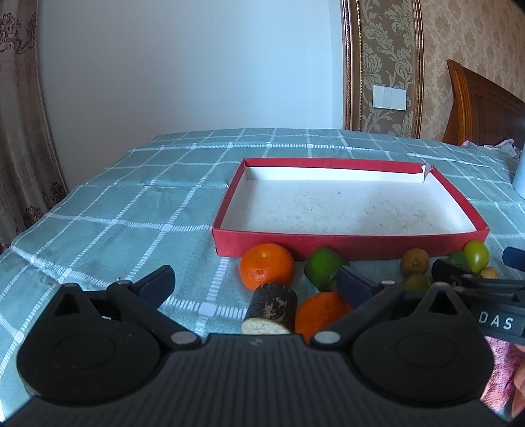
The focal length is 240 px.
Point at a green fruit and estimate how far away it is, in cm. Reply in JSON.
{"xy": [323, 268], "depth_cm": 17.9}
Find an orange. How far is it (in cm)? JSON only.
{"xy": [266, 267], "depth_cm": 18.0}
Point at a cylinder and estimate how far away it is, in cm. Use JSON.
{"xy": [274, 307], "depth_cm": 14.5}
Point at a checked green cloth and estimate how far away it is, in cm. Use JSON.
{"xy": [108, 217], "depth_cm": 30.8}
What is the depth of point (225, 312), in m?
0.178
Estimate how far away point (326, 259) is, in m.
0.183
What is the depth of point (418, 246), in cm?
19.5
